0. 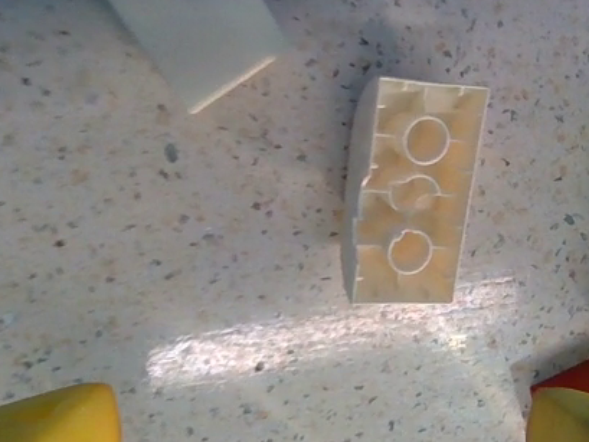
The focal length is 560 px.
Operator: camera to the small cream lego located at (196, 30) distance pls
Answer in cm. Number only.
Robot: 13.8
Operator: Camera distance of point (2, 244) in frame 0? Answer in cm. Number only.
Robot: 16.0
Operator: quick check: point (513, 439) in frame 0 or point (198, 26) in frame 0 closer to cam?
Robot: point (198, 26) in frame 0
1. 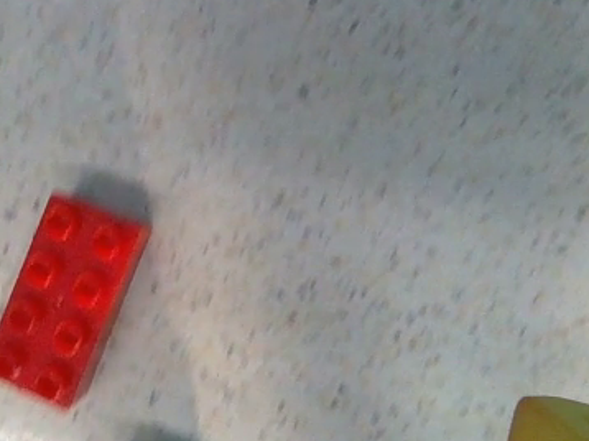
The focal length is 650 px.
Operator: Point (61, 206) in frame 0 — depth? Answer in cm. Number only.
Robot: 16.0
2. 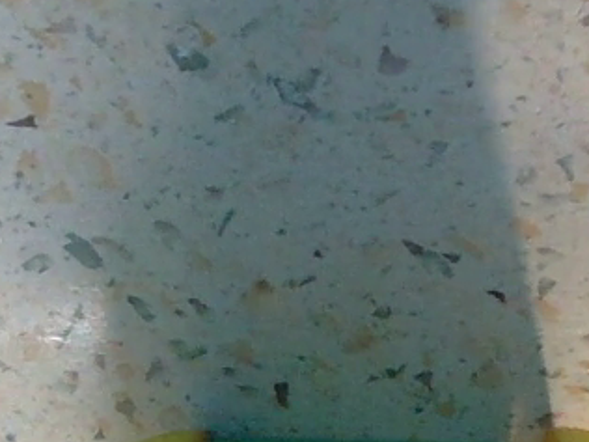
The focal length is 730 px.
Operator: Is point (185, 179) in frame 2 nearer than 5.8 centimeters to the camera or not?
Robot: no
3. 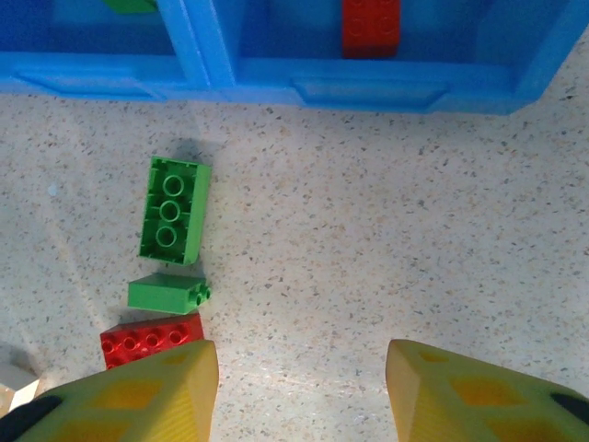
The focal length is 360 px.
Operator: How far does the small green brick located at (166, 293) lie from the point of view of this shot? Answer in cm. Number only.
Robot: 21.5
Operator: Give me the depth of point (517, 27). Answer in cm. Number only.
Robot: 16.2
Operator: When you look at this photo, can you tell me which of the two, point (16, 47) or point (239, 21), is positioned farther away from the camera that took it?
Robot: point (16, 47)
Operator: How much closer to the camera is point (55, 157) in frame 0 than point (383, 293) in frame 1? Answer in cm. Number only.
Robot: 6.4
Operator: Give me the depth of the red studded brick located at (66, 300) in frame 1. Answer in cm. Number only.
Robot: 19.8
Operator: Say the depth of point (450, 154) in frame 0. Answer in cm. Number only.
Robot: 15.2
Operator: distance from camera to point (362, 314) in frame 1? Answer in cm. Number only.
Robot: 21.9
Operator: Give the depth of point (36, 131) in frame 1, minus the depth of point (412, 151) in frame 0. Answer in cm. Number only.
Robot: 6.7
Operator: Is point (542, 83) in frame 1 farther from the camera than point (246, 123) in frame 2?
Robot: yes
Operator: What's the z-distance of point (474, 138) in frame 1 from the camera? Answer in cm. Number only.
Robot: 21.9
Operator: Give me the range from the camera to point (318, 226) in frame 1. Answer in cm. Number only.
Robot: 21.9
